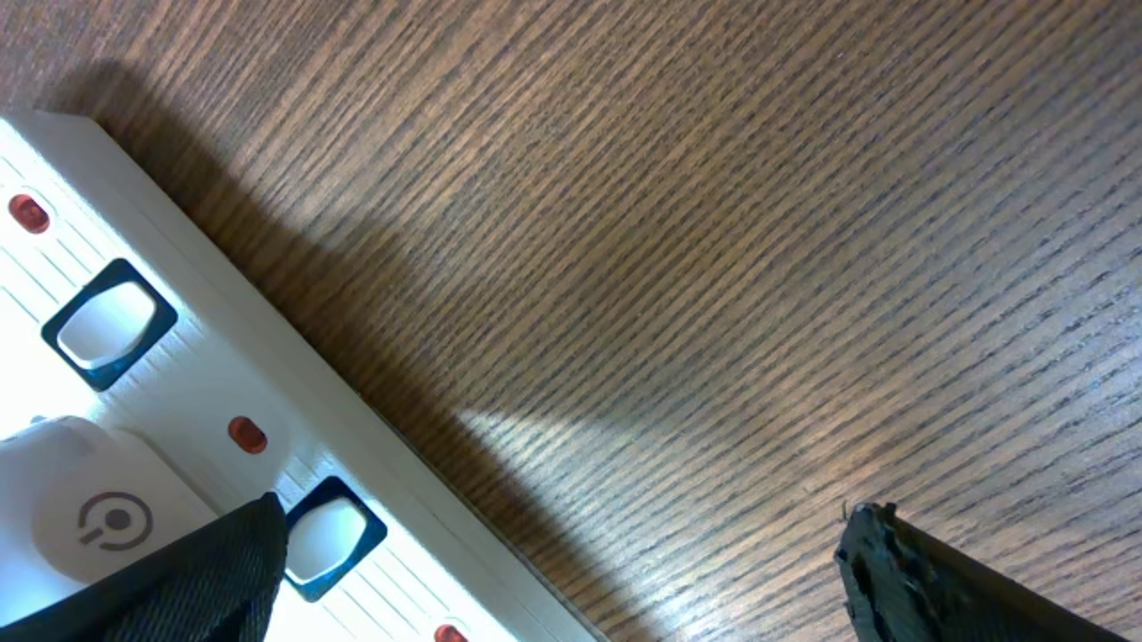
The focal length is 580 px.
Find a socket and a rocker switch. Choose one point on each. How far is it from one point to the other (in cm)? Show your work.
Socket: at (198, 382), depth ≈ 10.4 cm
Rocker switch: at (334, 537), depth ≈ 10.8 cm
Difference in the image plane ≈ 3.7 cm
Depth difference = 10.8 - 10.4 = 0.4 cm
Total distance = sqrt(difference in the image plane^2 + depth difference^2) = sqrt(3.7^2 + 0.4^2) = 3.7 cm
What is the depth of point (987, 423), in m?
0.100
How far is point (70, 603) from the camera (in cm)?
6.1
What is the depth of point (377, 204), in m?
0.114
